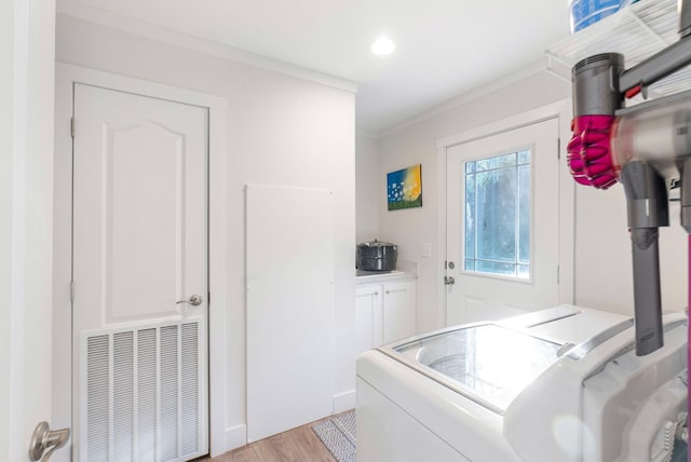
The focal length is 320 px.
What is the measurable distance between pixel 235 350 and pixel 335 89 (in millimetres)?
1860

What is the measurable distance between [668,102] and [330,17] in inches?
65.8

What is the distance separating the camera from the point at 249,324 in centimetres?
197

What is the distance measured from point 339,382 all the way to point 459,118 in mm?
2232

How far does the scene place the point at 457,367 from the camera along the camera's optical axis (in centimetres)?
102

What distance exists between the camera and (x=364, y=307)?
8.87ft

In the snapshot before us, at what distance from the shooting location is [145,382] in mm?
1697

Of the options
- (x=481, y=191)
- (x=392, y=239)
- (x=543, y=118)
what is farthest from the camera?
(x=392, y=239)

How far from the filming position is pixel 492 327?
130 cm

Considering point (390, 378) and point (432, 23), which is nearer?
point (390, 378)

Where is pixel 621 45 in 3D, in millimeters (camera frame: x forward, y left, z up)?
(643, -552, 370)

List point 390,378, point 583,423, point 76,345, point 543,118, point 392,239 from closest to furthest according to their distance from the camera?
point 583,423 → point 390,378 → point 76,345 → point 543,118 → point 392,239

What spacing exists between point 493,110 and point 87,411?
3016 mm

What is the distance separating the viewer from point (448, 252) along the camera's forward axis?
2.70 m

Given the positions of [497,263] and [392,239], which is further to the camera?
[392,239]

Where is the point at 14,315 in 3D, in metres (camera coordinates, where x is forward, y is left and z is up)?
(0.52, 0.54, -0.14)

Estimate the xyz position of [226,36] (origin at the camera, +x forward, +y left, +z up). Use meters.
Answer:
(1.80, 0.67, 1.09)

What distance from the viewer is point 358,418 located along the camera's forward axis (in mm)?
1048

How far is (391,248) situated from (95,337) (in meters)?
2.25

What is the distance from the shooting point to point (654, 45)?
63 centimetres

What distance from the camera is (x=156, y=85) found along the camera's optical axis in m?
1.73

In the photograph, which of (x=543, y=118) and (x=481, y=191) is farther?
(x=481, y=191)

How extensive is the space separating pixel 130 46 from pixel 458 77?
2.01 metres
